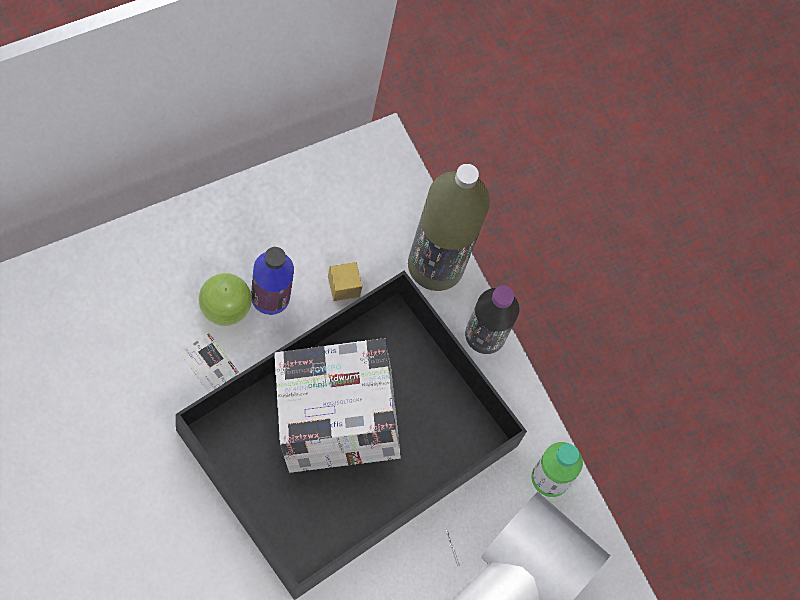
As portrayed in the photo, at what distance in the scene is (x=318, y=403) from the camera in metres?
2.28

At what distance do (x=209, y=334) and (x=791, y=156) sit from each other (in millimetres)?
1582

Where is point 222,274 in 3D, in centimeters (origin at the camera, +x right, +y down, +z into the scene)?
(-26.0, -3.7, 240.2)

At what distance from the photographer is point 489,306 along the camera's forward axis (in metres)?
2.35

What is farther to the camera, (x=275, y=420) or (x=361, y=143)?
(x=361, y=143)

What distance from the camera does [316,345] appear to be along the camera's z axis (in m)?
2.44

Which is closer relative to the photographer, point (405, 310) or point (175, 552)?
point (175, 552)

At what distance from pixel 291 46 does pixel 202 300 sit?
0.40m

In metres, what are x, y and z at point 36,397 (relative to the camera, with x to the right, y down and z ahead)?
(-0.523, 0.140, 2.361)

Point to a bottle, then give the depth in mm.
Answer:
[448,228], 2294 mm

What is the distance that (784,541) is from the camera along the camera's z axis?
3.17 meters

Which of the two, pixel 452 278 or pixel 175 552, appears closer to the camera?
pixel 175 552

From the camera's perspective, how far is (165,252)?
247.0 centimetres

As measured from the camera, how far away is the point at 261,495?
2343 mm

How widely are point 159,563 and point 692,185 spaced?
1.61 m

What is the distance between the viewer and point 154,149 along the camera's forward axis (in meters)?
2.51

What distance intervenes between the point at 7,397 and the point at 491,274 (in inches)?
48.16

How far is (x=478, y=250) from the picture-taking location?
10.899ft
